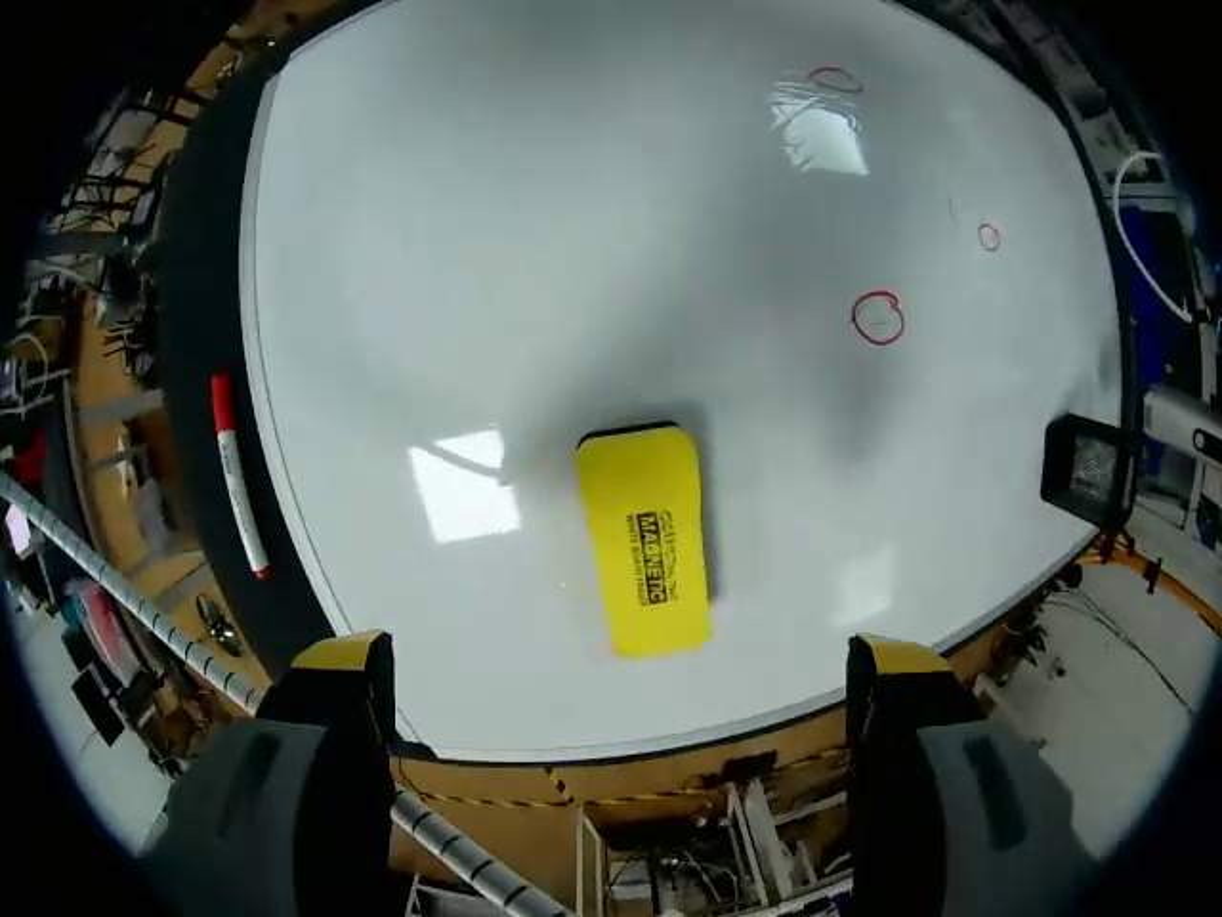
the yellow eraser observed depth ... 0.164 m
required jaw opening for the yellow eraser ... 0.047 m
